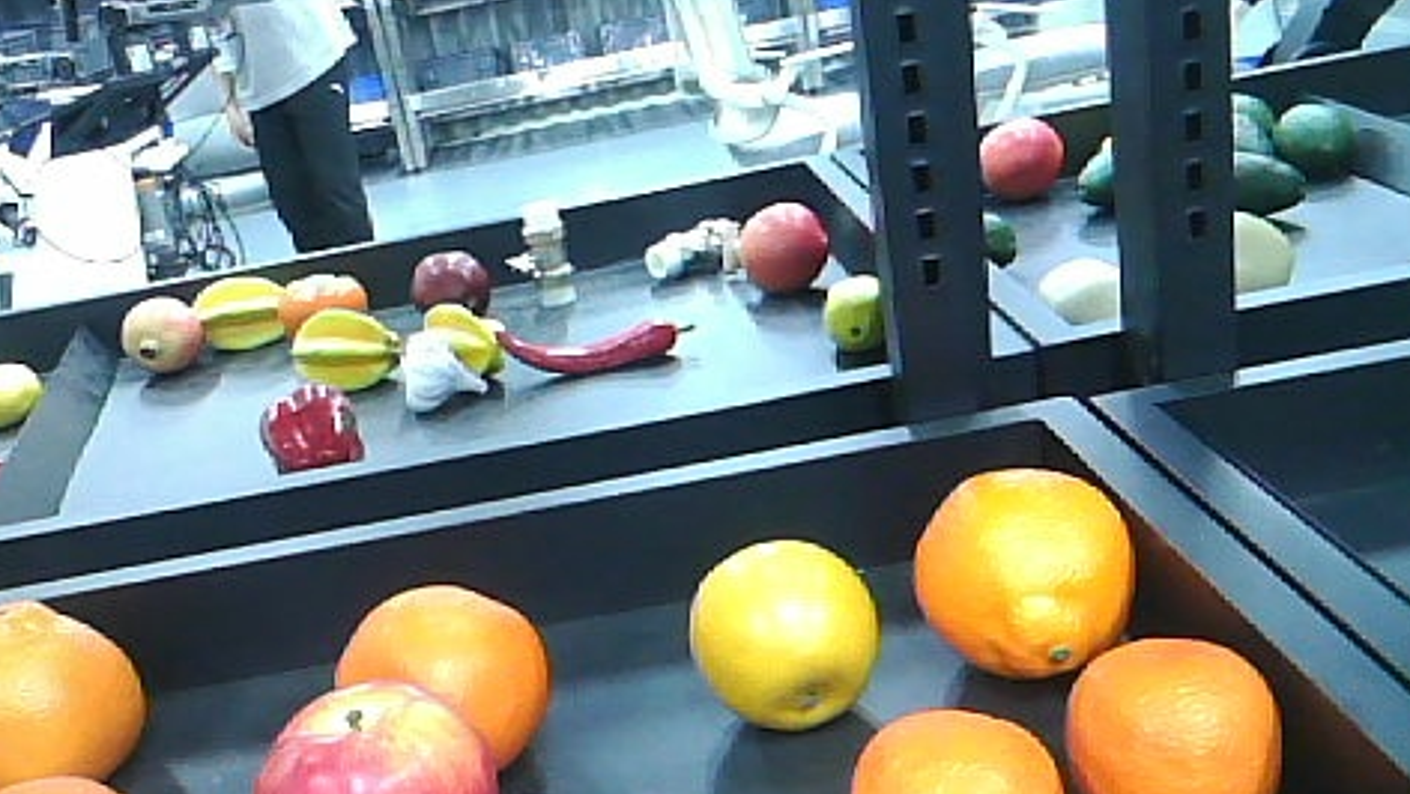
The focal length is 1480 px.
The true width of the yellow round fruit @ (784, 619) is 0.082 m.
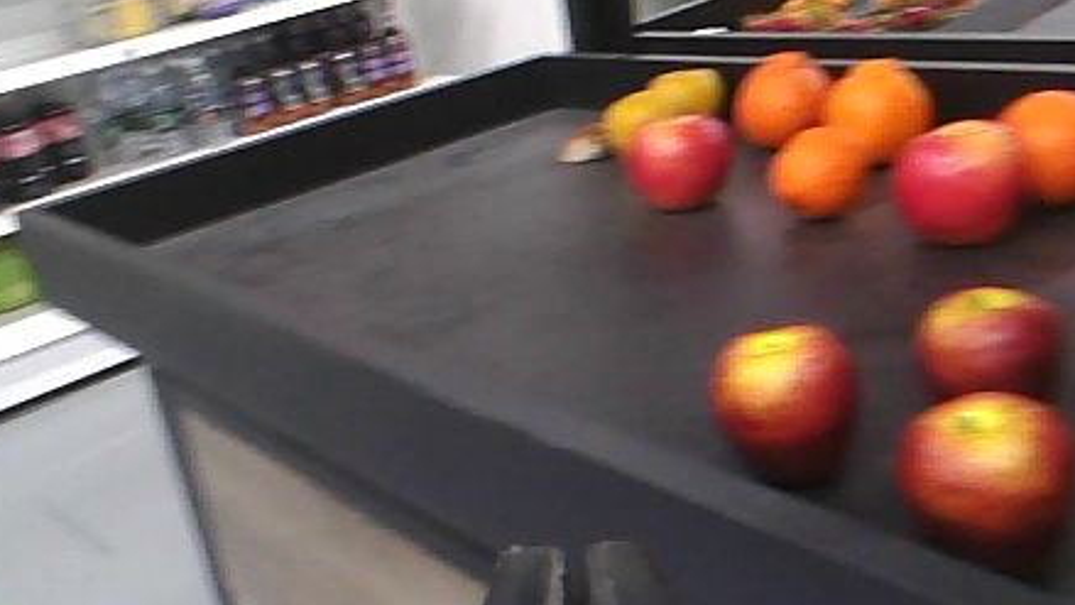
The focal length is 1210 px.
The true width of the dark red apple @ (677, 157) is 0.099 m.
